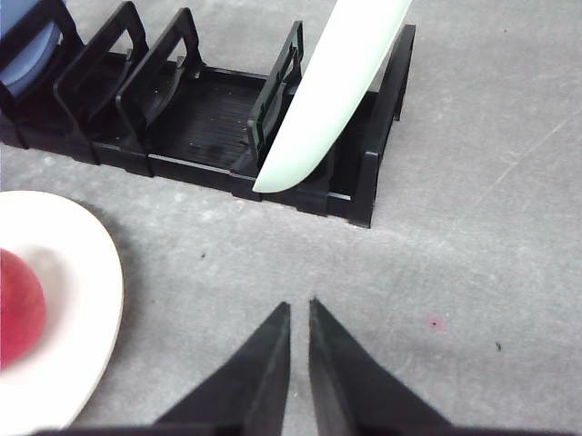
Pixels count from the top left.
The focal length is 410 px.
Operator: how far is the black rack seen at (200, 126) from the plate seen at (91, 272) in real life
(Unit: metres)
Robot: About 0.143 metres, straight-line.
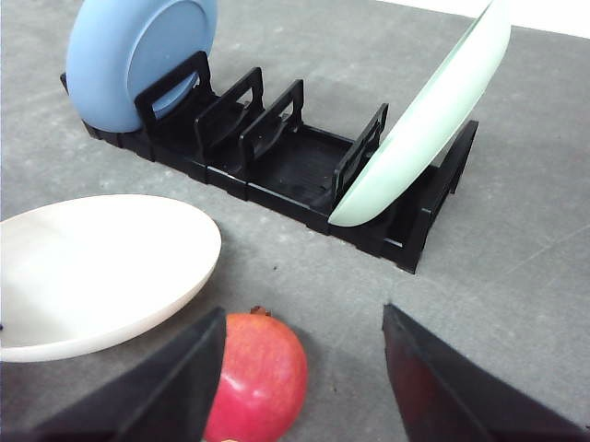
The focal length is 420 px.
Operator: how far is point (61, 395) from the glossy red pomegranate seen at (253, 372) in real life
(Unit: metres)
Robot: About 0.166 metres, straight-line.
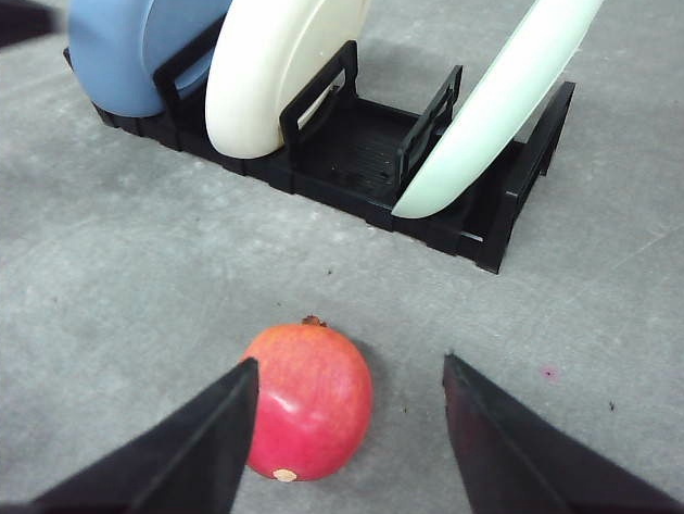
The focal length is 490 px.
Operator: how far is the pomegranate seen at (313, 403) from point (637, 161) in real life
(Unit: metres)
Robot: About 0.333 metres, straight-line.
